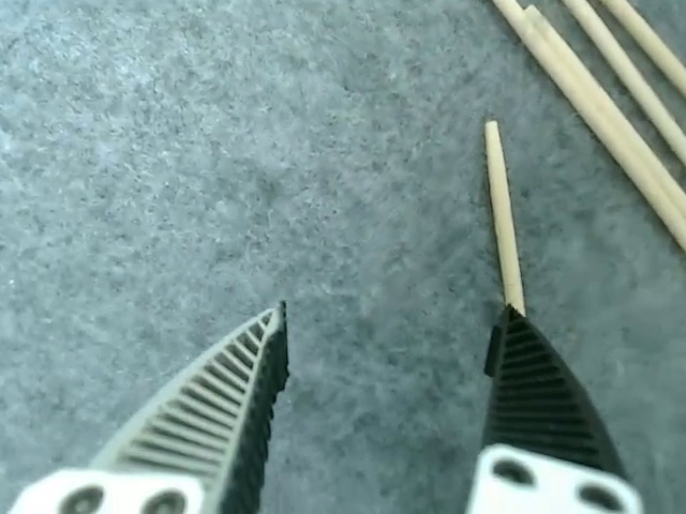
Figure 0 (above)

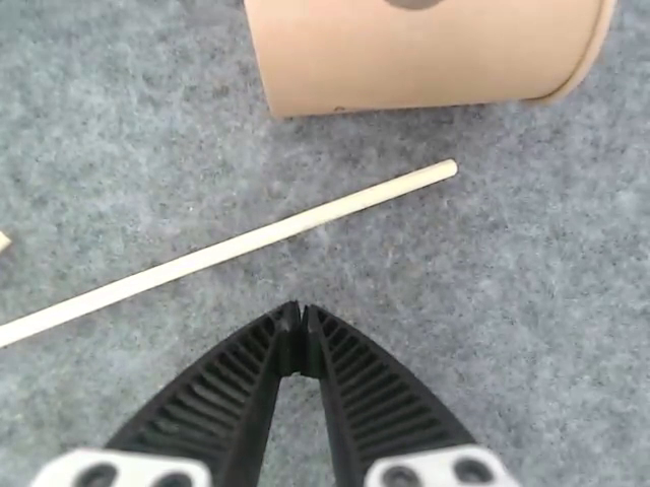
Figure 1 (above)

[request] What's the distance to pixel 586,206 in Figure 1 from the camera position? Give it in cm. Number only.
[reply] 16.7
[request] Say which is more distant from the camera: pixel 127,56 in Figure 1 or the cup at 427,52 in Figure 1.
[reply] pixel 127,56 in Figure 1
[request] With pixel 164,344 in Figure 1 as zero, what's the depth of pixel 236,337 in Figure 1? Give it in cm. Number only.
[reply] -2.9
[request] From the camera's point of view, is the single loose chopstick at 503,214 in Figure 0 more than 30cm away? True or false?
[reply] False.
